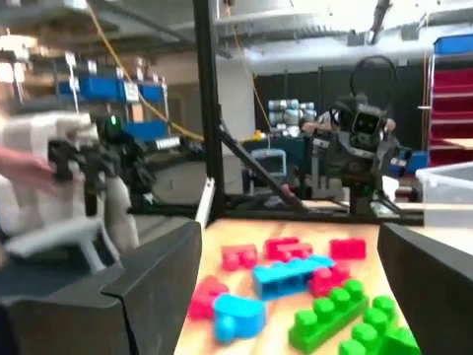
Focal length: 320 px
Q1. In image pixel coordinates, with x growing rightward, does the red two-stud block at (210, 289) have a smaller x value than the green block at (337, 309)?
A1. yes

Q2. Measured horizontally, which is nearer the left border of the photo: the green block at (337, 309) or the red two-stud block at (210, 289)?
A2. the red two-stud block

